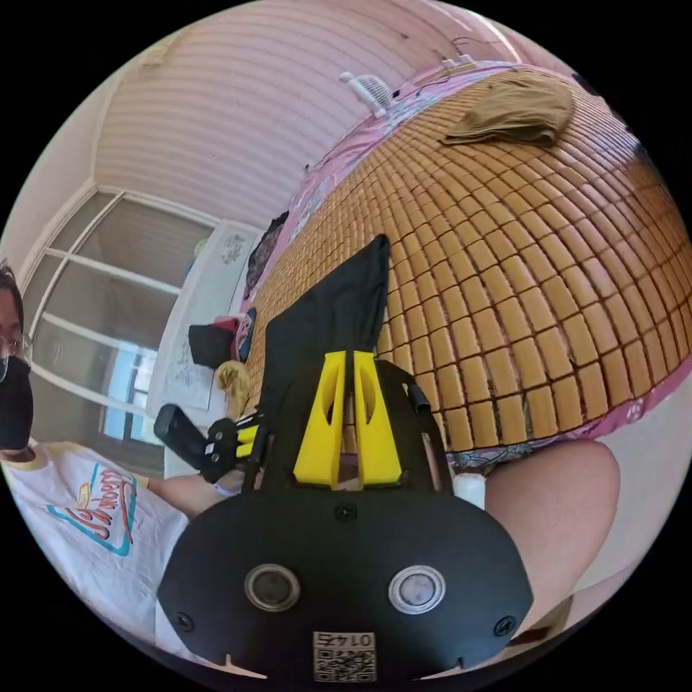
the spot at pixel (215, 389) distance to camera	114.9 centimeters
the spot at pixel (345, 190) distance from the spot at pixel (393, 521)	70.7 centimeters
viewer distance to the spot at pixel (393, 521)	4.1 centimeters
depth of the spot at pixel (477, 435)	13.7 centimeters
